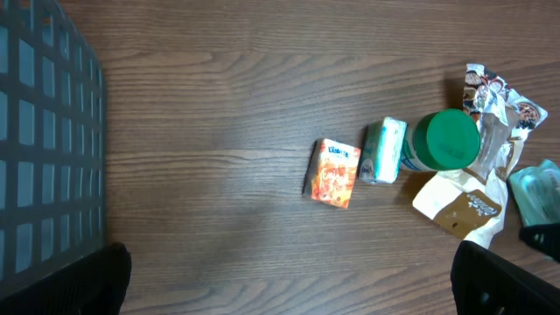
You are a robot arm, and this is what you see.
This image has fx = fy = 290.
Input: which is nearer, the surface at x=538, y=204 or the surface at x=18, y=272
Output: Closer: the surface at x=18, y=272
Input: Has the surface at x=134, y=301 got more than 10cm of space between it and the camera? (yes/no)
Output: Yes.
Input: the depth at the surface at x=88, y=103?
Output: Looks like 25.8cm.
Input: Is the surface at x=273, y=117 less than 20cm out from the lens? (yes/no)
Output: No.
Input: Estimate the distance between the camera and the surface at x=263, y=200.
Output: About 35.0cm.
Input: The surface at x=486, y=48 is how far from the camera?
Output: Around 41.4cm.
Input: How much distance lies between the surface at x=88, y=103 and the surface at x=538, y=204, point to point?
Output: Roughly 54.8cm.
